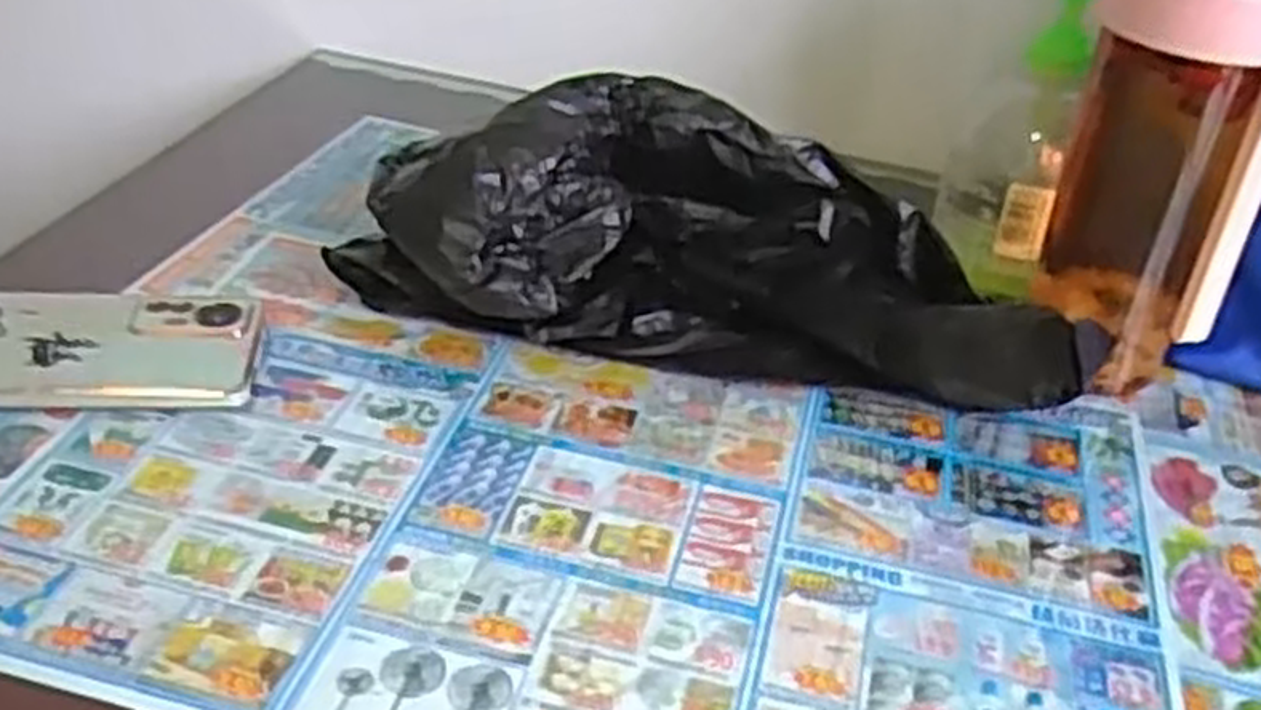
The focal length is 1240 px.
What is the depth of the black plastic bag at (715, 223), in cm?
57.3
